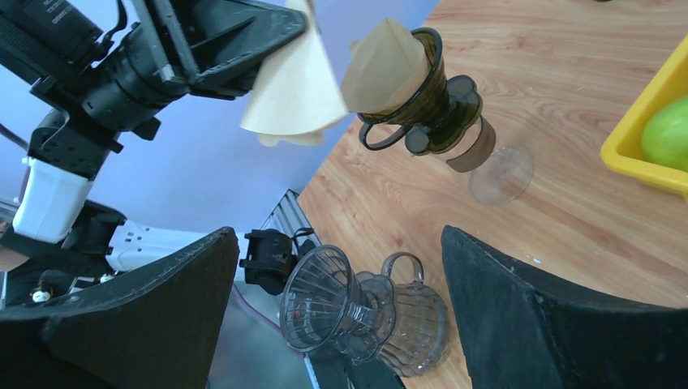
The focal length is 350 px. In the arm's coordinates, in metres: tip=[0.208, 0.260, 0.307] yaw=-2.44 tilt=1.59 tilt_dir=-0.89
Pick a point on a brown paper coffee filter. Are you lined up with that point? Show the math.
Brown paper coffee filter: pixel (388, 68)
Spot straight below the gripper: (570, 367)
Gap right in the picture ≈ 0.005 m (measured in the arm's xy plane; from this camera angle, the point appears left of the landing spot)
Gap up in the picture ≈ 0.212 m
Picture right, in the arm's axes = (cos(yaw), sin(yaw)) = (cos(-2.44), sin(-2.44)) = (-0.764, -0.645)
Picture up, in the arm's axes = (-sin(yaw), cos(yaw)) = (0.645, -0.764)
Move = gap right * picture right + gap up * picture up = 0.005 * (-0.764, -0.645) + 0.212 * (0.645, -0.764) = (0.133, -0.165) m
New position = tip + move = (0.208, 0.260) + (0.133, -0.165) = (0.341, 0.095) m
Length of the move = sqrt(0.133^2 + (-0.165)^2) = 0.212 m
Lined up (within 0.02 m)? 0.212 >= 0.02, so no
